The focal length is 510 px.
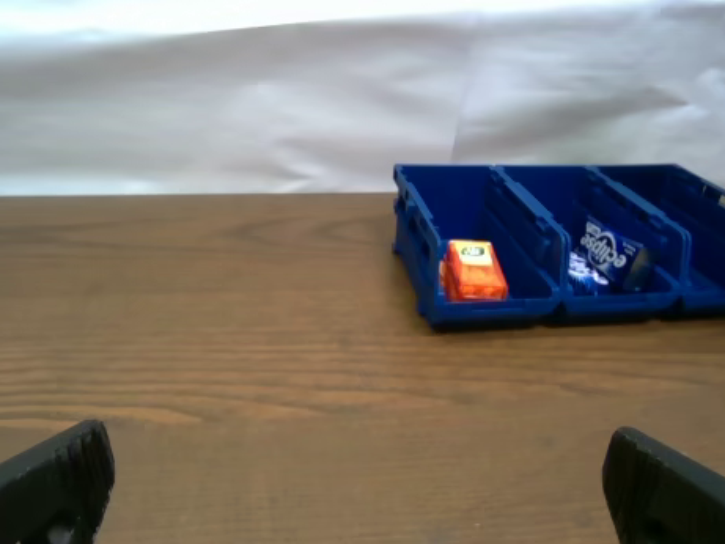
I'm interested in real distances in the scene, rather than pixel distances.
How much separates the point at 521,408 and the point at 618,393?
7.5 cm

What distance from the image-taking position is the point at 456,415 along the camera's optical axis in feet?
1.103

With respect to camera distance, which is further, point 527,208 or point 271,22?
point 271,22

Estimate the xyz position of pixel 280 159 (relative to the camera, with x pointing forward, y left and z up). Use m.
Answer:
(0.579, 0.093, 0.128)

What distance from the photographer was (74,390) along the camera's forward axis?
0.332 meters

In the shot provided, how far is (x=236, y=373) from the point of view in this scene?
35.6 centimetres

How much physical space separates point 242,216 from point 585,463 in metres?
0.407

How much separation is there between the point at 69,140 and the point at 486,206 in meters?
0.447

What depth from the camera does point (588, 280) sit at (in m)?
0.437

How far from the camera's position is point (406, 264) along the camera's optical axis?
46.4 centimetres

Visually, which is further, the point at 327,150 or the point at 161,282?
the point at 327,150

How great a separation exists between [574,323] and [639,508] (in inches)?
14.64

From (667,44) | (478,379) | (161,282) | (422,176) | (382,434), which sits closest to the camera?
(382,434)

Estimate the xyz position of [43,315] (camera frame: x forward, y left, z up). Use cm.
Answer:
(39.6, 25.4, -3.4)

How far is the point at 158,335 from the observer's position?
0.384 meters

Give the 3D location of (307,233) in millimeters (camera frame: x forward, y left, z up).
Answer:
(539, 58, 41)

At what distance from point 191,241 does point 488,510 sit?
369mm

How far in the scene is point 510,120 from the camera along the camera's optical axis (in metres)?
0.584

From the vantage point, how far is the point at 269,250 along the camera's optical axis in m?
0.502

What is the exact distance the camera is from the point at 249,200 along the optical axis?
594 millimetres

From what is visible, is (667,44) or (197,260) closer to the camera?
(197,260)

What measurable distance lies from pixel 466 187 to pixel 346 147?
162 millimetres

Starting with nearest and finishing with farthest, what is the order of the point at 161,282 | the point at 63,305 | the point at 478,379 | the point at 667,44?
the point at 478,379 < the point at 63,305 < the point at 161,282 < the point at 667,44
